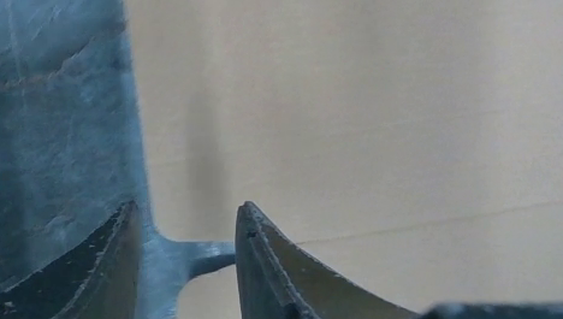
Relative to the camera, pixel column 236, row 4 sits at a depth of 205 mm.
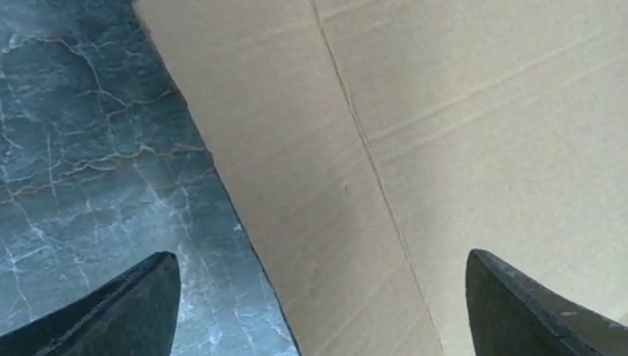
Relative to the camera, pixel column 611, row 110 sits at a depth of 189 mm.
